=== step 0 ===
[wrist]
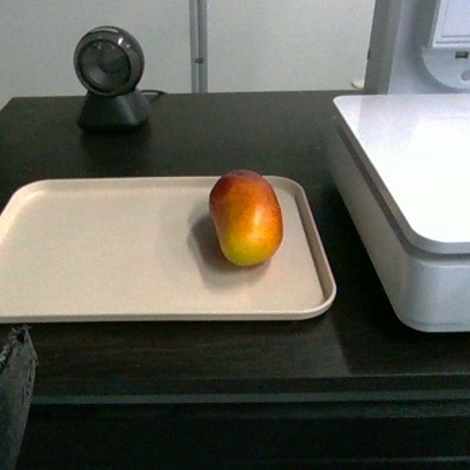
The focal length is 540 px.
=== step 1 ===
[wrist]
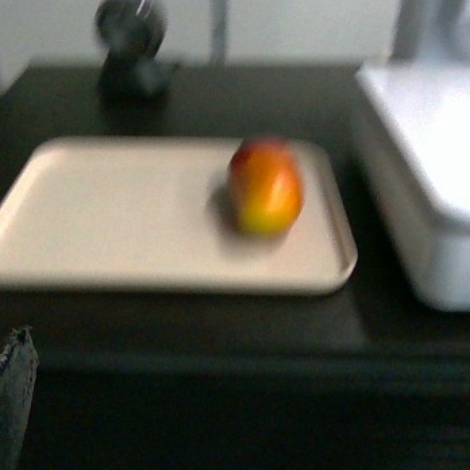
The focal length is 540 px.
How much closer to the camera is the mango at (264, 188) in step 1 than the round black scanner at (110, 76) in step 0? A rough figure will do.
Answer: 28 cm.
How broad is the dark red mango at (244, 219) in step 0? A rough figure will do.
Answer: Approx. 6 cm.
